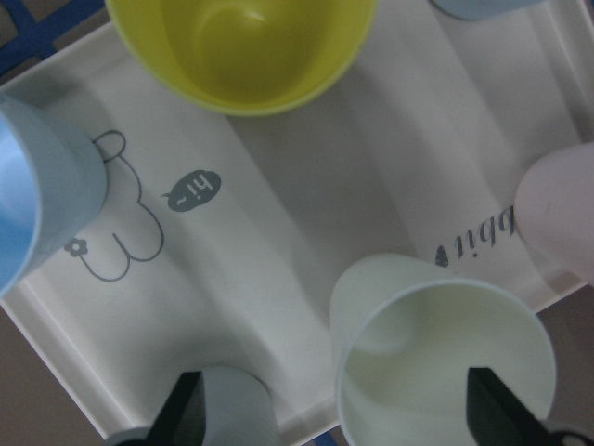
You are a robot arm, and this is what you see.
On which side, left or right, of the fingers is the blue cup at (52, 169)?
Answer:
left
